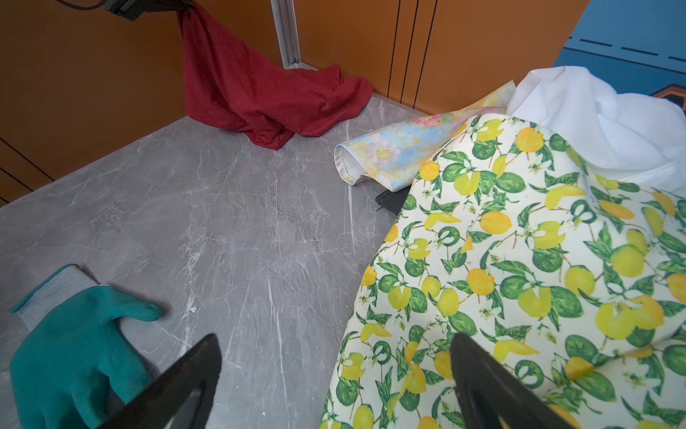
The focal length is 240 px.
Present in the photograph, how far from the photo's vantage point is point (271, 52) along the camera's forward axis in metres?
0.697

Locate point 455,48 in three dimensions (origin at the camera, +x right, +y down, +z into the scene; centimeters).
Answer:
(21.6, -27.2, 43.7)

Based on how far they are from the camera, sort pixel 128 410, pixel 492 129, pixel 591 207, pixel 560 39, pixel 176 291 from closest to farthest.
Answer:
pixel 128 410
pixel 591 207
pixel 492 129
pixel 176 291
pixel 560 39

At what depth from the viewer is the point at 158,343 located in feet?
0.881

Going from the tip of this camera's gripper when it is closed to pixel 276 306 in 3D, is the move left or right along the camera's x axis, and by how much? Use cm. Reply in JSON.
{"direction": "left", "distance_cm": 7.0}

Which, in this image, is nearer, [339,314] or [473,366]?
[473,366]

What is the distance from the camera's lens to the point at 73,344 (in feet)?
0.836

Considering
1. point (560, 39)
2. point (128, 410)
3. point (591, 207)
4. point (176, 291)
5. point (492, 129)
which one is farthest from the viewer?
point (560, 39)

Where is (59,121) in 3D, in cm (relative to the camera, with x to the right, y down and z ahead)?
(-52.6, -15.4, 45.6)

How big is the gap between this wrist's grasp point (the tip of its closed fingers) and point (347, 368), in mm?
160

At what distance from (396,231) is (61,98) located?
639 mm

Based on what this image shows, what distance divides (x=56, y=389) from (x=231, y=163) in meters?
0.332

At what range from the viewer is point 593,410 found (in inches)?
6.35

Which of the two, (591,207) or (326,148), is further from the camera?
(326,148)

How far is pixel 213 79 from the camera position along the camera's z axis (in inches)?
17.19

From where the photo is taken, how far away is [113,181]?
43.4 centimetres

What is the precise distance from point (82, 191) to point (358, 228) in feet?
1.591

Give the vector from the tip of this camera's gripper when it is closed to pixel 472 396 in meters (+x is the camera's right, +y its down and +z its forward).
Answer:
(0.047, 0.009, -0.014)

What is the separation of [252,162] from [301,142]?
3.95 inches

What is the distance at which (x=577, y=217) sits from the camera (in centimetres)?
19.4

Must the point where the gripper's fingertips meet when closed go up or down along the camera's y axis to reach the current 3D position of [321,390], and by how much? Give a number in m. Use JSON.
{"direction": "down", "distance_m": 0.117}

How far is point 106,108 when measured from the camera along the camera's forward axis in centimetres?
49.3

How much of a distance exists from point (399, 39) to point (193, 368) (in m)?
0.591

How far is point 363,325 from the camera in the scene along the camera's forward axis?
0.807 ft

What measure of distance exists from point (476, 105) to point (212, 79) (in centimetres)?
48.0

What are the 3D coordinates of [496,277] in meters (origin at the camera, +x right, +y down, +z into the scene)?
(0.144, 0.058, 0.216)

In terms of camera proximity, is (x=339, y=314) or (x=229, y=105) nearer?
(x=339, y=314)
